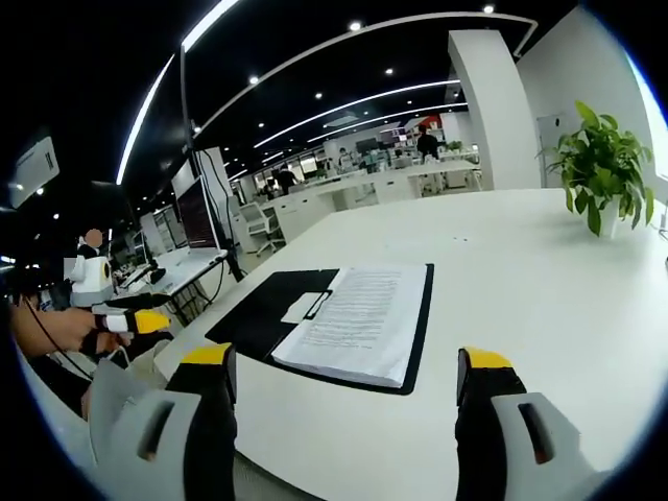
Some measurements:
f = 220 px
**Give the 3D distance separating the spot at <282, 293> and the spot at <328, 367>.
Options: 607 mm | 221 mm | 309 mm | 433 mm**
309 mm

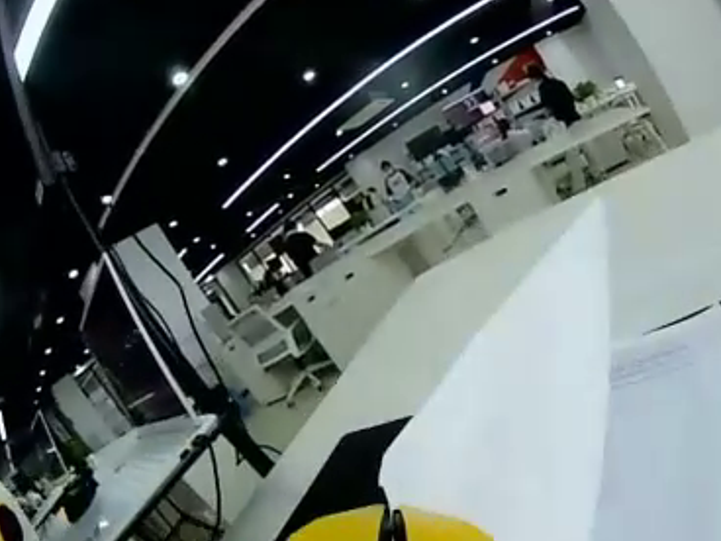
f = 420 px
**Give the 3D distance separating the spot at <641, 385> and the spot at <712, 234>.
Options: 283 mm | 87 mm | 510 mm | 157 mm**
283 mm

